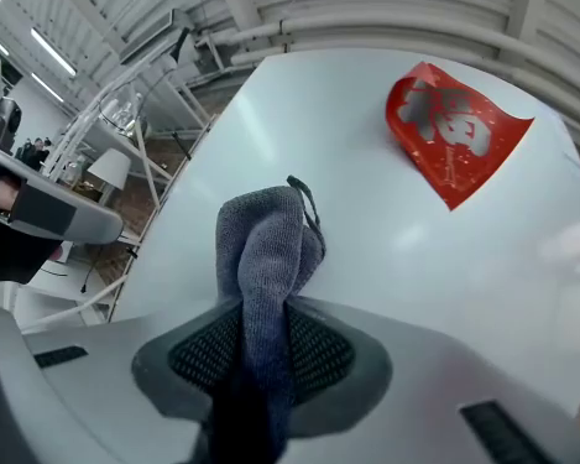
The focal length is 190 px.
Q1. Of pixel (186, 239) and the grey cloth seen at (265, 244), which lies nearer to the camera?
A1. the grey cloth seen at (265, 244)

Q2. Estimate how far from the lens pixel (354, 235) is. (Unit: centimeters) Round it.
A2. approximately 13 cm

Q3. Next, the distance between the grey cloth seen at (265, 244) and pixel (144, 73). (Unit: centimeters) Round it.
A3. approximately 124 cm

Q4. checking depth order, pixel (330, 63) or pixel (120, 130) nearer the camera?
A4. pixel (330, 63)

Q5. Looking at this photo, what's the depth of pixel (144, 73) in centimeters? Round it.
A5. approximately 60 cm

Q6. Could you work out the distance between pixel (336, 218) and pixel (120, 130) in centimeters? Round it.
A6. approximately 105 cm

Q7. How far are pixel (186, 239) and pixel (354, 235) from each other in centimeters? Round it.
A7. approximately 14 cm

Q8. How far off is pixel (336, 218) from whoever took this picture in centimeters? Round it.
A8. approximately 13 cm

